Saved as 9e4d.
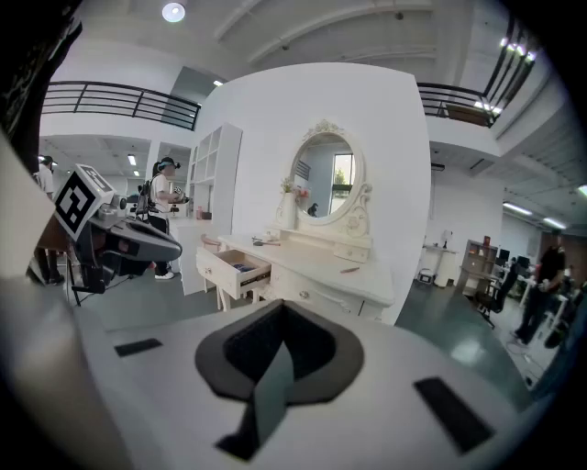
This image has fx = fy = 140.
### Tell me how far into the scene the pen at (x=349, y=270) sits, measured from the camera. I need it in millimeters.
517 mm

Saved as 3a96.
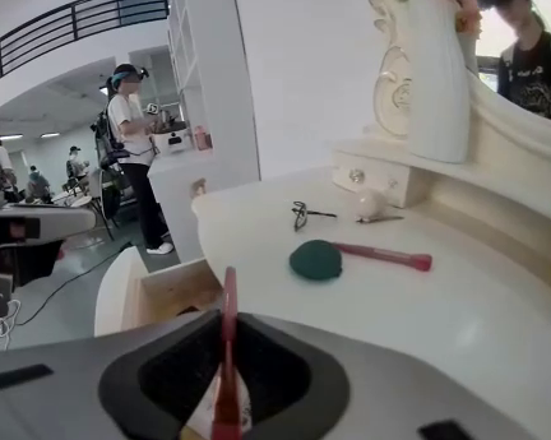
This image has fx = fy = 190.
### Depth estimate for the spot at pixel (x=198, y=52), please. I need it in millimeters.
674 mm

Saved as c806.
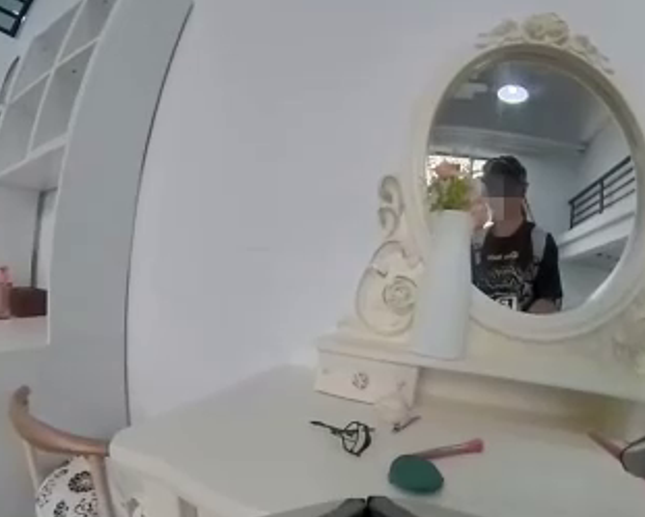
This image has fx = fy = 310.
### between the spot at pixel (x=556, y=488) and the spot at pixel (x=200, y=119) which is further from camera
The spot at pixel (x=200, y=119)

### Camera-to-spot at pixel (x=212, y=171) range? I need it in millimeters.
821 mm

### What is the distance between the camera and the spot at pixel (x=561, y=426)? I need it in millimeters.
386 mm

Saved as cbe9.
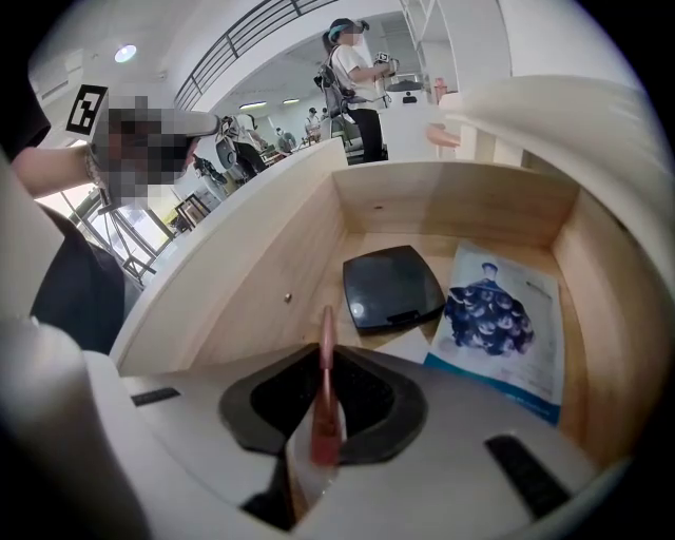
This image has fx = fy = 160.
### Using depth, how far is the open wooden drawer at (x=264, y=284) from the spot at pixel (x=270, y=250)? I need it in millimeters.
19 mm

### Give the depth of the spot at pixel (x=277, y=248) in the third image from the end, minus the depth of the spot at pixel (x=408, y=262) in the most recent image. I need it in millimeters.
123 mm

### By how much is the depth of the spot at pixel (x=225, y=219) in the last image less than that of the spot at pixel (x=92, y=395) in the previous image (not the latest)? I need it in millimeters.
671 mm

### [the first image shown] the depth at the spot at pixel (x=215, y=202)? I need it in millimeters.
1345 mm

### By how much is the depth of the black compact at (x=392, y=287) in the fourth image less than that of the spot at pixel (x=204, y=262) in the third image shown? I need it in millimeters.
682 mm

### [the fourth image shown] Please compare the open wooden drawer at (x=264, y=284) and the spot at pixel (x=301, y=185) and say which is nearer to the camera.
The open wooden drawer at (x=264, y=284)

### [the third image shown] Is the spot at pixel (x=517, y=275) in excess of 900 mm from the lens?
No

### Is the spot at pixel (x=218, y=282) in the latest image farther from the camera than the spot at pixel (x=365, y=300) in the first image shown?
No

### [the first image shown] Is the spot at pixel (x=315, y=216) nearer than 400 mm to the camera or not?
No

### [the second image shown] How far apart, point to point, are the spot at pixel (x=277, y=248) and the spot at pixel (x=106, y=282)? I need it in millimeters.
270 mm

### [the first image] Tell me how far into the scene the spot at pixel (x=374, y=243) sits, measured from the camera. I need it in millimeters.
711 mm

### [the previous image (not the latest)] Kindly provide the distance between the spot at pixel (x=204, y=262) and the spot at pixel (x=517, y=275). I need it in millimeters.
718 mm

